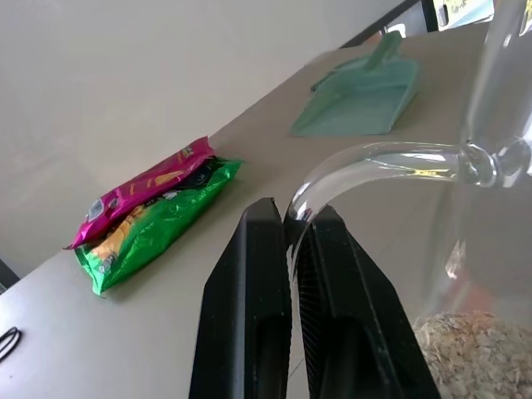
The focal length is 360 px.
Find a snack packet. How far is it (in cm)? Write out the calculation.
Location: (157, 221)
Edges: (88, 273), (239, 166)
Apparent size = sqrt((239 - 88)^2 + (273 - 166)^2) = 185 px
True size: about 19.8 cm
Distance = focal length * true size / apparent size = 360 * 19.8 / 185 = 38.5 cm
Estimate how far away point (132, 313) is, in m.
0.303
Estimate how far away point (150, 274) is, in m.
0.343
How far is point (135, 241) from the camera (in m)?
0.367
